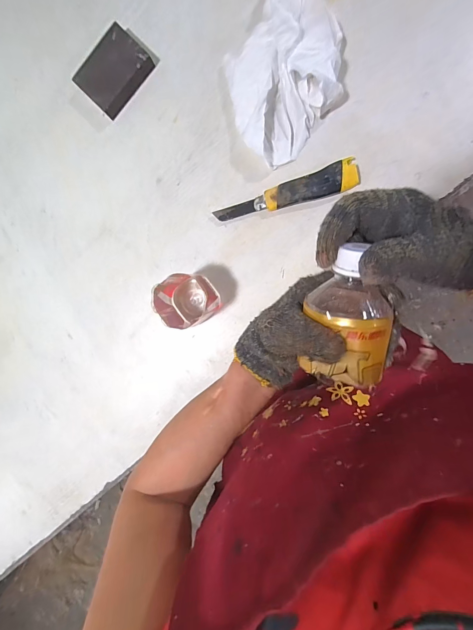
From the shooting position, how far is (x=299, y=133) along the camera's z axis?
1.420ft

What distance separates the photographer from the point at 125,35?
44.1 centimetres

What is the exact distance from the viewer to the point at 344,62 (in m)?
0.429

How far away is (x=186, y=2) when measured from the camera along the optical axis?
1.488ft

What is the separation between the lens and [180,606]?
17.6 cm

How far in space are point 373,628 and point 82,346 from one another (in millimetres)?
484

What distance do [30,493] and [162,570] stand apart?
440 millimetres

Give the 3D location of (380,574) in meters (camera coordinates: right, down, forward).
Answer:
(0.070, 0.126, 0.153)

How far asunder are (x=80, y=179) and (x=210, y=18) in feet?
0.976

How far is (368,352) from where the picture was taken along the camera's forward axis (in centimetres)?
21.8

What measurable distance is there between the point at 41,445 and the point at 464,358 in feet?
4.620

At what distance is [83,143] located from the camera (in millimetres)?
482

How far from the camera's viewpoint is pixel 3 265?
0.508 m

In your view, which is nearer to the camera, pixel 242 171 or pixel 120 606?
pixel 120 606

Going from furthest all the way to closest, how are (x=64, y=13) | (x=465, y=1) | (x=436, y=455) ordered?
(x=64, y=13) → (x=465, y=1) → (x=436, y=455)

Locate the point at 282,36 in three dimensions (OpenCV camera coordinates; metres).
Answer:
(0.058, -0.347, 0.393)

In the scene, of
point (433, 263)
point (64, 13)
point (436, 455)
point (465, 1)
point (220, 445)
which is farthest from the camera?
point (64, 13)

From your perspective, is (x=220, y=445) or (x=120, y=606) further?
(x=220, y=445)

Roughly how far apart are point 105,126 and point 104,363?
1.188 ft

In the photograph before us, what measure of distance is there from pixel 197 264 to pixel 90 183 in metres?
0.213

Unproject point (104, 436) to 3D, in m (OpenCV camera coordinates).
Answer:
(-0.216, 0.199, 0.516)

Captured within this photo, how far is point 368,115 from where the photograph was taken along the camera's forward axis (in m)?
0.429

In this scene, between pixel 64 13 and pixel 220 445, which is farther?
pixel 64 13
